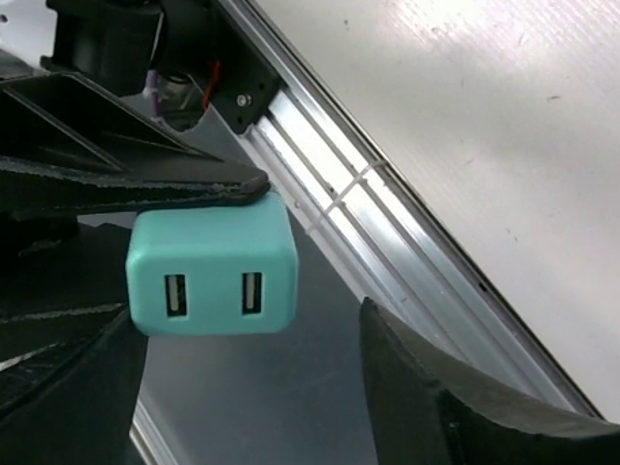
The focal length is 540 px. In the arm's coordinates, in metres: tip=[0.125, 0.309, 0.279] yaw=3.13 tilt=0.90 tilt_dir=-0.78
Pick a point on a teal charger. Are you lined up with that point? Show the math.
Teal charger: pixel (210, 269)
Going straight down, the gripper lands at: (251, 309)
Error right in the picture ≈ 0.008 m, after correcting for the viewing angle (in raw pixels, the point is left of the landing spot)
Error up in the picture ≈ 0.019 m
Picture right, in the arm's axes = (cos(yaw), sin(yaw)) = (cos(3.13), sin(3.13)) = (-1.000, 0.012)
Picture up, in the arm's axes = (-sin(yaw), cos(yaw)) = (-0.012, -1.000)
Move = error right × picture right + error up × picture up = 0.008 × (-1.000, 0.012) + 0.019 × (-0.012, -1.000) = (-0.008, -0.019) m
Target = tip + move = (0.125, 0.309) + (-0.008, -0.019) = (0.117, 0.290) m
Distance to move = √((-0.008)² + (-0.019)²) = 0.021 m
Lined up (within 0.02 m)? 0.021 ≥ 0.02, so no
